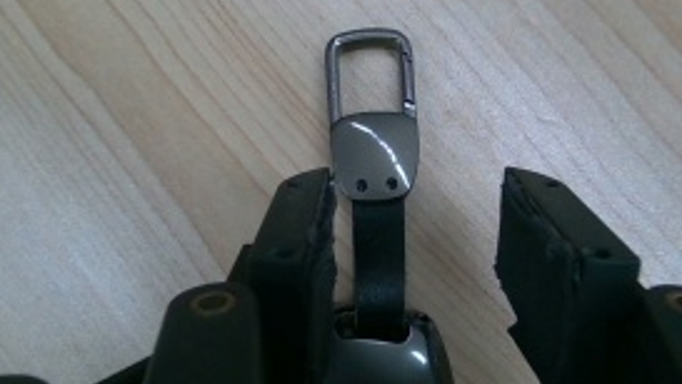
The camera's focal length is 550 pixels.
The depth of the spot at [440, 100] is 13.4 cm.
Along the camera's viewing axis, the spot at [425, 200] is 13.3 cm out.
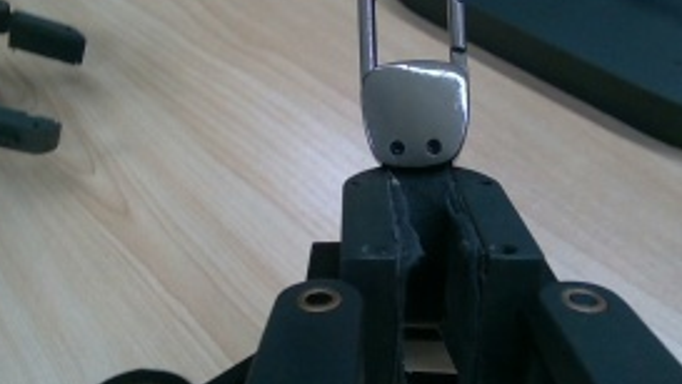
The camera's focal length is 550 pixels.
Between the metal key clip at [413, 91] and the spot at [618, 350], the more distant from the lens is the metal key clip at [413, 91].
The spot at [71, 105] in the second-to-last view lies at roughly 14.2 cm from the camera.
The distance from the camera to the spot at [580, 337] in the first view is 7.2 cm.
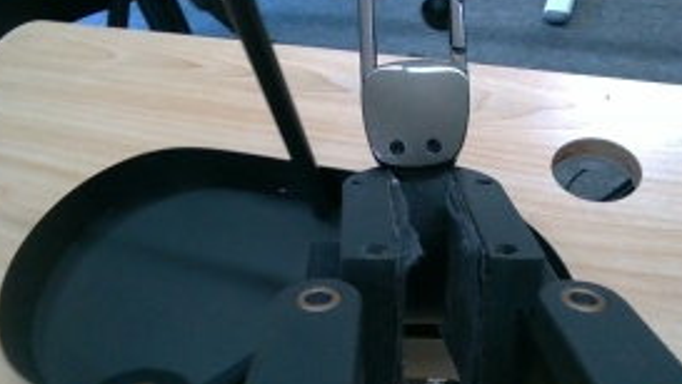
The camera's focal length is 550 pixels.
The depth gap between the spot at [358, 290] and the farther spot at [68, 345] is 22.0 cm.
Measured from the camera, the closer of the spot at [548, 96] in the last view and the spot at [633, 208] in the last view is the spot at [633, 208] in the last view.
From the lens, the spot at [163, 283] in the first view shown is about 13.6 cm away.
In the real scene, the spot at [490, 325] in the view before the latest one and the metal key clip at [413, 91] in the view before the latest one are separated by 5.2 cm, point to point.
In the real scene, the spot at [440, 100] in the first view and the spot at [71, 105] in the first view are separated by 9.4 cm, point to point.
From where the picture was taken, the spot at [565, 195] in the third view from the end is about 8.6 cm away.
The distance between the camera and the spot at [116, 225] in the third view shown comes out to 34.8 cm.
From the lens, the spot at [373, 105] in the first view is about 13.5 cm away.
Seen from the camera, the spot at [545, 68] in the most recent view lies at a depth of 137.1 cm.
